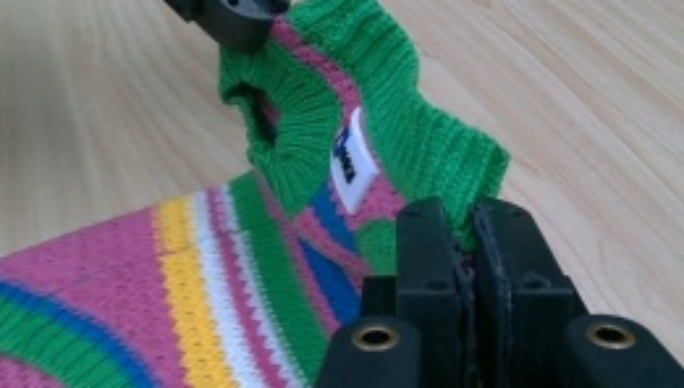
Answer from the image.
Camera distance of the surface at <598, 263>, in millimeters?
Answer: 230 millimeters.
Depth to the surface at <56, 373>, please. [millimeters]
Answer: 205 millimeters.
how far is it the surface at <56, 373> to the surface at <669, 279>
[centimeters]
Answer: 23.6 centimeters.
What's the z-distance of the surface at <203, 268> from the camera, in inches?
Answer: 9.0 inches.
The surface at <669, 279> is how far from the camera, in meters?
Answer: 0.223 meters.
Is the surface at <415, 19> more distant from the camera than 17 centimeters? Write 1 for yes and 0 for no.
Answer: 1
